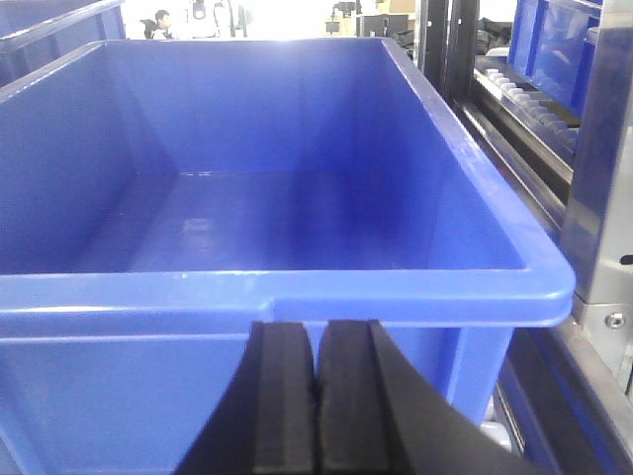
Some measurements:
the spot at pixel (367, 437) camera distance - 8.0 centimeters
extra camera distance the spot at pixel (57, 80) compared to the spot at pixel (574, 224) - 7.9 centimeters
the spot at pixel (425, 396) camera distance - 8.9 centimeters
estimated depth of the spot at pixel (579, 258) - 37.9 centimeters
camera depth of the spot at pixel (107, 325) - 16.6 centimeters
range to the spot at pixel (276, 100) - 60.7 centimeters
